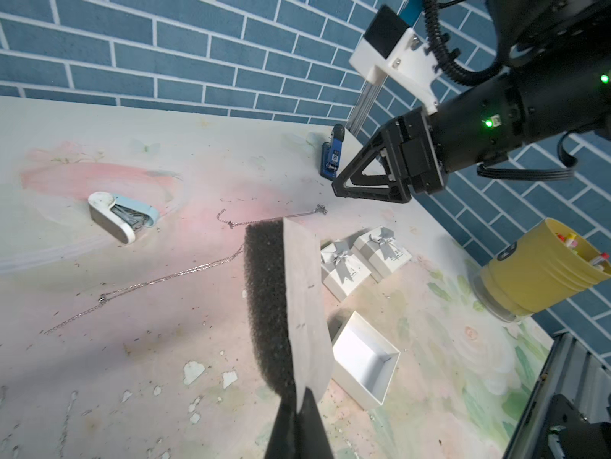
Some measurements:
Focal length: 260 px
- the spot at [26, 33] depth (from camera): 350 mm
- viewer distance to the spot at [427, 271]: 491 mm
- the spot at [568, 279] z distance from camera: 401 mm
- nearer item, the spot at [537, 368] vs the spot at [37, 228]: the spot at [37, 228]
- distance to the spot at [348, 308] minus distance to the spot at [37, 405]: 179 mm
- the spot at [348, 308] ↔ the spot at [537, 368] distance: 367 mm
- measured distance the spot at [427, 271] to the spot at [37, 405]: 537 mm
